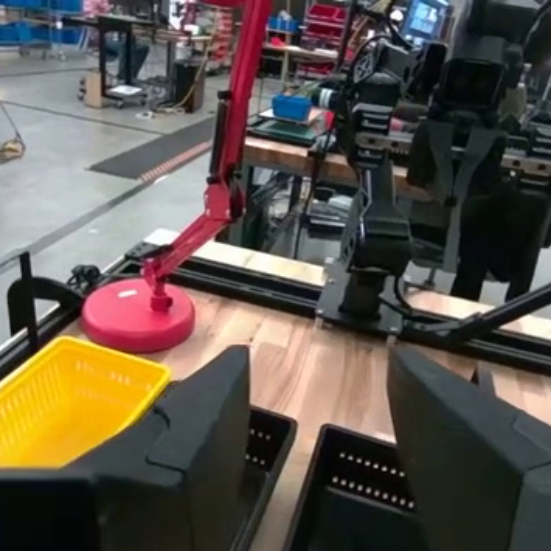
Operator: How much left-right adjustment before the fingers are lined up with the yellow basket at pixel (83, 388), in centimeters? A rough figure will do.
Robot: left 19 centimeters
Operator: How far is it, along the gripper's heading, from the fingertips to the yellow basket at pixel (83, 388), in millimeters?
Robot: 301 millimeters
